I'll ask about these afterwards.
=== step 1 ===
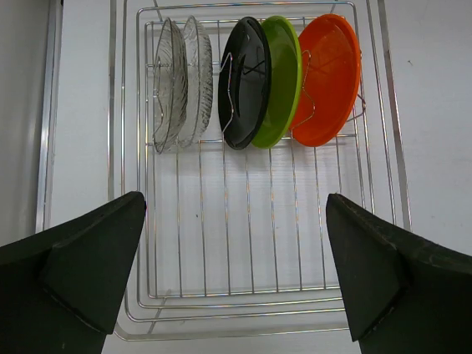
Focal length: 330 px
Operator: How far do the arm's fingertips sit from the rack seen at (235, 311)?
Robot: 32.3 centimeters.
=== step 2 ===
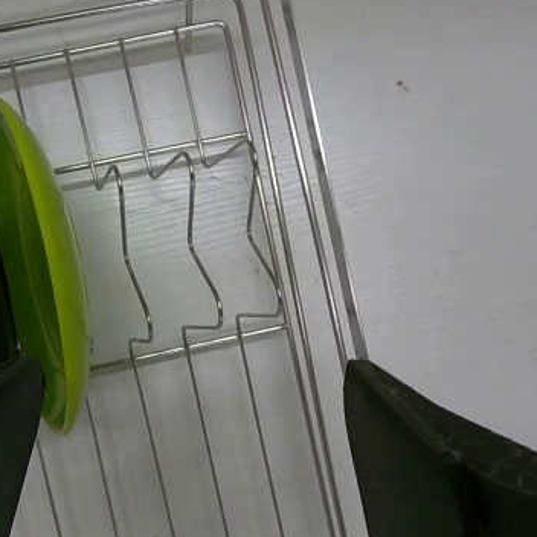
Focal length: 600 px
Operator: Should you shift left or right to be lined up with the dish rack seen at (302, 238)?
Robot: Right.
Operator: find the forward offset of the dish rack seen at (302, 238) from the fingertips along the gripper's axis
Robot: 17.5 centimeters.
